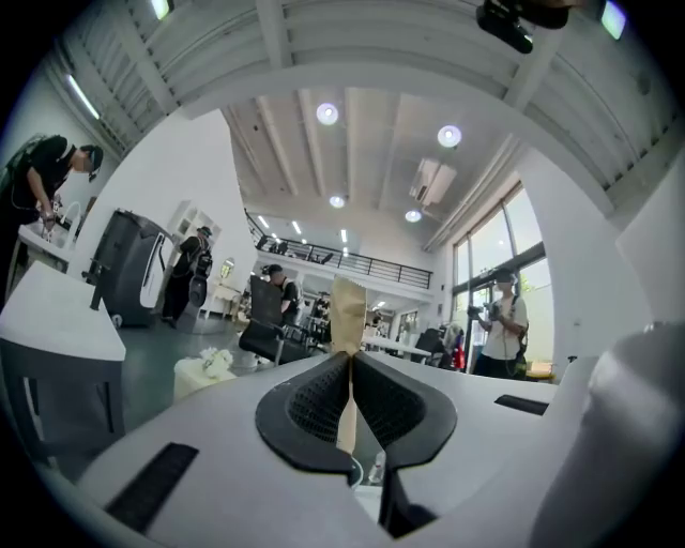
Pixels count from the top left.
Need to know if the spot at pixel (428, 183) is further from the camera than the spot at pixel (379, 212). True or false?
false
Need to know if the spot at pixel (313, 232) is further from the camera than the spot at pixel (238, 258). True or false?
true
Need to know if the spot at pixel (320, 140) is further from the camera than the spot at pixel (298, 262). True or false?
false
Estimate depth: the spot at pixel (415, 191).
The range from the camera to the spot at pixel (415, 191) is 13.9 feet.
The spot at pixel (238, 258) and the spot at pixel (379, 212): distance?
The distance separating the spot at pixel (238, 258) and the spot at pixel (379, 212) is roughly 17.9 feet.
